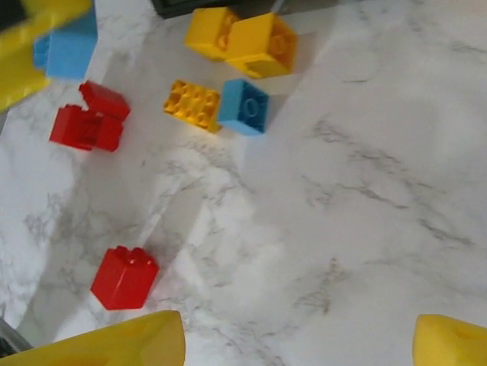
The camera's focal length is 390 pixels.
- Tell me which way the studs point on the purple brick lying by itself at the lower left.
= That brick is red, not purple; its studs point up toward the top of the photo.
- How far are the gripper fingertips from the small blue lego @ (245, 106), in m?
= 0.209
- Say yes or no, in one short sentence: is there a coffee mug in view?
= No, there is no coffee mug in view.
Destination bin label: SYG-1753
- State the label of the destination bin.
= SYG-1753
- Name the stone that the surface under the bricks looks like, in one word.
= Marble
